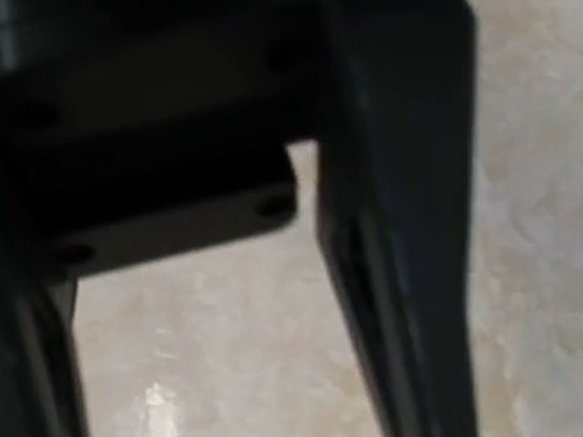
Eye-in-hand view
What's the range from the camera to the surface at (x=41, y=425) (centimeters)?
Approx. 11.6 centimeters
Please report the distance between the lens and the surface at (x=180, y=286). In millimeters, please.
Approx. 410 millimeters
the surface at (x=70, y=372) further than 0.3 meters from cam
No
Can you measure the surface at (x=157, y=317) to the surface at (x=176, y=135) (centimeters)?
Approx. 25.8 centimeters
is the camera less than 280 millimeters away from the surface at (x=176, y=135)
Yes
